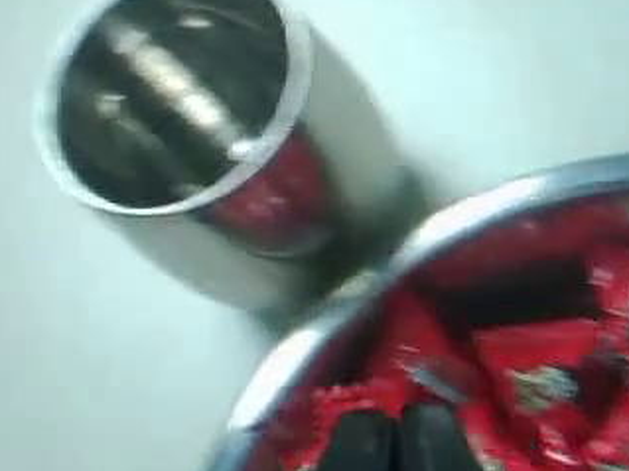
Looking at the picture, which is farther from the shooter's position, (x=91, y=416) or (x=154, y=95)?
(x=91, y=416)

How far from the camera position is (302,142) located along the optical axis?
211 millimetres

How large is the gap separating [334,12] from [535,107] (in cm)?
7.8

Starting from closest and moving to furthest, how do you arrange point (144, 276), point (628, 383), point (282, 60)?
point (628, 383) → point (282, 60) → point (144, 276)

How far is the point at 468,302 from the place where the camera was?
0.767 ft

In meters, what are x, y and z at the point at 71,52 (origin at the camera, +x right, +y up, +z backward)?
(-0.057, 0.044, -0.237)

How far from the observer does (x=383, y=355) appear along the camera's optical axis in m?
0.230

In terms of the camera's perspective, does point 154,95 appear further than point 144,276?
No

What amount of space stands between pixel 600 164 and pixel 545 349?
0.045 meters

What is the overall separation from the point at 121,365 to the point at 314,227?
0.093 metres

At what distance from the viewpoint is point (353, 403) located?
232mm

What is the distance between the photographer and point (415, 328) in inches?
8.98

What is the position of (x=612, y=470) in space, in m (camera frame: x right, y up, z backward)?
(0.062, -0.049, -0.198)

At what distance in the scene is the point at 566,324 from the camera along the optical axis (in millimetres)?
227

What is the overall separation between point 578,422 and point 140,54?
0.456ft

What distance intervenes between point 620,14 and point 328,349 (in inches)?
5.11

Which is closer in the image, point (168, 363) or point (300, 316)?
point (300, 316)

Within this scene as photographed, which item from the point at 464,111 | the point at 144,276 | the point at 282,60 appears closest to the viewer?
the point at 282,60

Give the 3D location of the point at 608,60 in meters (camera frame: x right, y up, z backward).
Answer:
(0.082, 0.049, -0.266)

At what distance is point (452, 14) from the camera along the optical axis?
0.293m

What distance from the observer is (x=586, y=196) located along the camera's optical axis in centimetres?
21.6

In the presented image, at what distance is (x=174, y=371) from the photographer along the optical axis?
0.936 feet

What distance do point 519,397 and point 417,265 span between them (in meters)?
0.039
